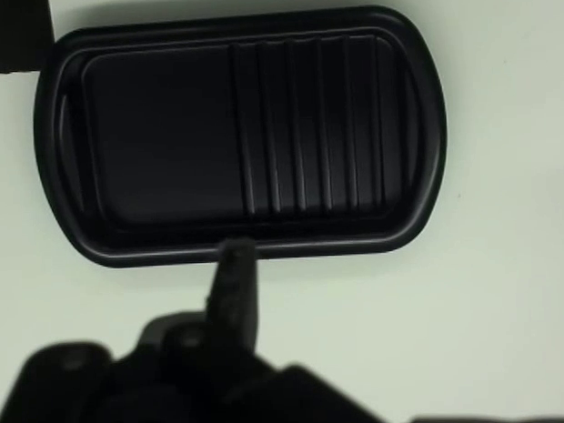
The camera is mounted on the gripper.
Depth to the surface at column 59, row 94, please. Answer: Around 42.0 centimeters.
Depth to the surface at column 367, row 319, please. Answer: Around 46.6 centimeters.
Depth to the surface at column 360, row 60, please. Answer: Around 42.1 centimeters.
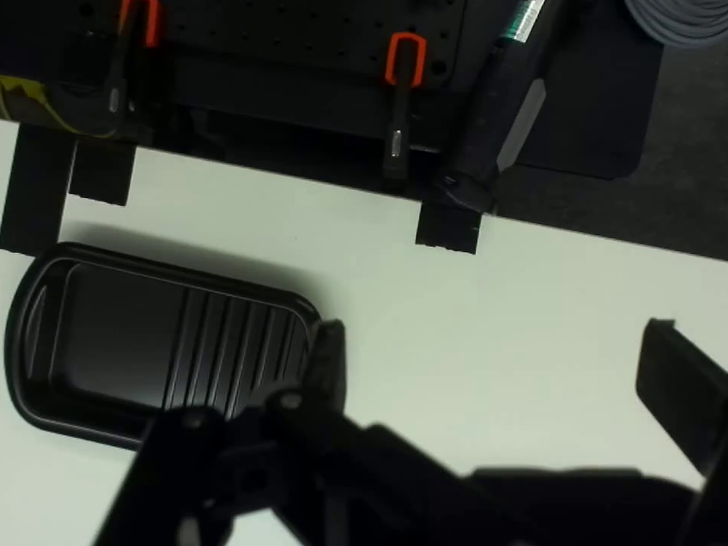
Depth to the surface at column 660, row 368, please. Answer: Around 14.5 centimeters.
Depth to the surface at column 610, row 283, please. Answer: Around 45.0 centimeters.
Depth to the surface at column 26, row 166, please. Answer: Around 47.5 centimeters.
